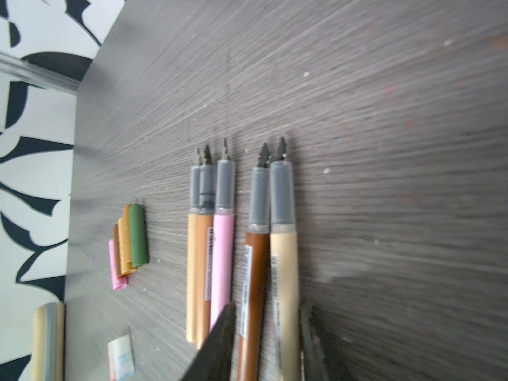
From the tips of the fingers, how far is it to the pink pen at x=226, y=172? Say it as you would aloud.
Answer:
Seven centimetres
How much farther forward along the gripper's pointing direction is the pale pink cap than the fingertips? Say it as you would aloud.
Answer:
Eleven centimetres
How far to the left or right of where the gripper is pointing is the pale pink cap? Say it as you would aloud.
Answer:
Left: sixteen centimetres
